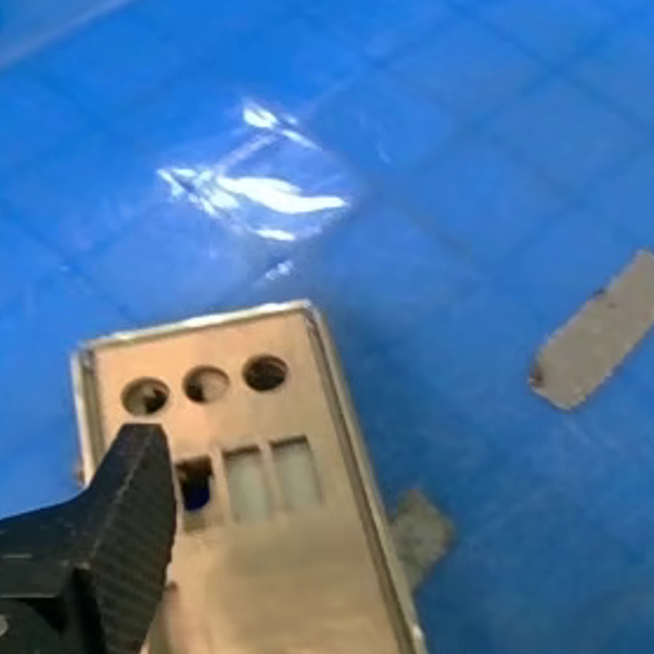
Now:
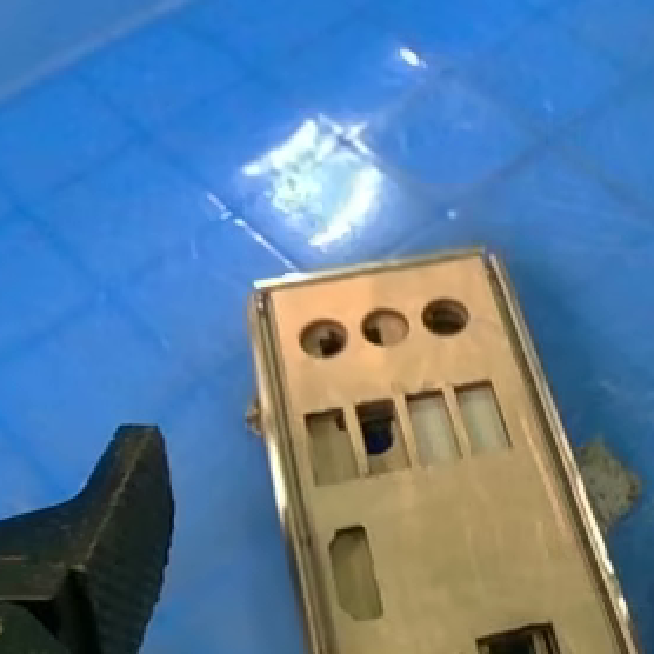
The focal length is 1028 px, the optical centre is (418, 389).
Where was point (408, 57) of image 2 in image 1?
[250, 108]
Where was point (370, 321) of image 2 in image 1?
[192, 378]
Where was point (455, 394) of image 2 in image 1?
[271, 449]
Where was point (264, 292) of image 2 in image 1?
[90, 352]
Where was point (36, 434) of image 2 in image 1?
out of view
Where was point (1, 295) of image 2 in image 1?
out of view
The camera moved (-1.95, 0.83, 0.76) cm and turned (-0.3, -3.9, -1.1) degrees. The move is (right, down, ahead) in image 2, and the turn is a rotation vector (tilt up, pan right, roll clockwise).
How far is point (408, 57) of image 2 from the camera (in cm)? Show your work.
In image 1: (250, 108)
Lens distortion: small
With the camera's turn undone = (250, 108) rotated by (0.3, 3.9, 1.1) degrees = (326, 102)
Shift in x = 326 - 408 = -82 px
Pixels from centre = 326 - 418 = -92 px
Depth = (focal length × move right - pixels from centre × move ahead) / shift = (1028 × (-1.95) - (-92) × 0.76) / (-82) = (-2004.6 - (-69.92)) / (-82) = -1934.68 / (-82) = 23.6 cm
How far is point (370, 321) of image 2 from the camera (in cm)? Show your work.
In image 1: (192, 378)
Lens distortion: small
With the camera's turn undone = (192, 378) rotated by (0.3, 3.9, 1.1) degrees = (265, 369)
Shift in x = 265 - 370 = -105 px
Pixels from centre = 265 - 418 = -153 px
Depth = (focal length × move right - pixels from centre × move ahead) / shift = (1028 × (-1.95) - (-153) × 0.76) / (-105) = (-2004.6 - (-116.28)) / (-105) = -1888.32 / (-105) = 18.0 cm
